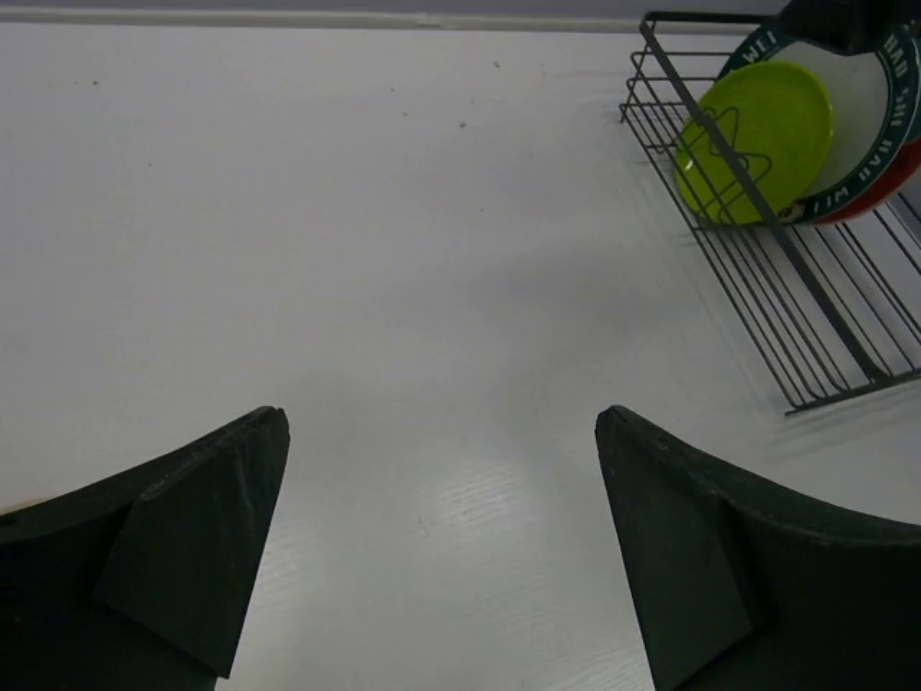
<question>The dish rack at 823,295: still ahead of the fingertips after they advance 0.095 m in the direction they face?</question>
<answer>yes</answer>
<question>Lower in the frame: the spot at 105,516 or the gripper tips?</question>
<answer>the spot at 105,516</answer>
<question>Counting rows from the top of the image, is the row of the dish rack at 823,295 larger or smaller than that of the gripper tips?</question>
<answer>smaller</answer>
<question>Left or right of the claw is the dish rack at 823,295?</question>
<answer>right</answer>
